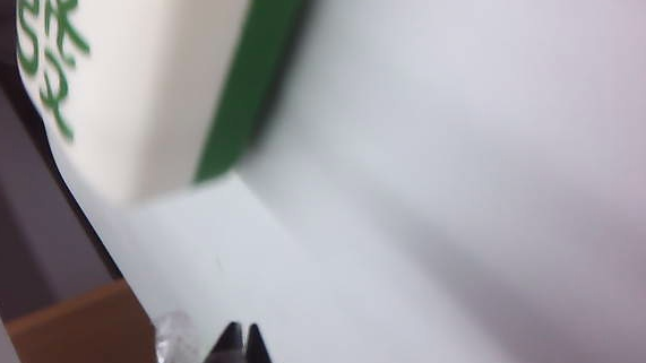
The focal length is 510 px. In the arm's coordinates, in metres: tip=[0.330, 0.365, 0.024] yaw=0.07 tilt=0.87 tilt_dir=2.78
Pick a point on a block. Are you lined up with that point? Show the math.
Block: pixel (148, 10)
Going straight down, the gripper lands at: (440, 238)
Error right in the image ~ -0.044 m
Error up in the image ~ 0.058 m
Image right, in the arm's axes = (cos(yaw), sin(yaw)) = (cos(0.07), sin(0.07)) = (0.998, 0.070)
Image up, in the arm's axes = (-sin(yaw), cos(yaw)) = (-0.070, 0.998)
Move = error right * image right + error up * image up = -0.044 * (0.998, 0.070) + 0.058 * (-0.070, 0.998) = (-0.048, 0.055) m
Goal = tip + move = (0.330, 0.365) + (-0.048, 0.055) = (0.282, 0.420) m
Length of the move = sqrt((-0.048)**2 + 0.055**2) = 0.073 m
Lined up (within 0.02 m)? 0.073 >= 0.02, so no
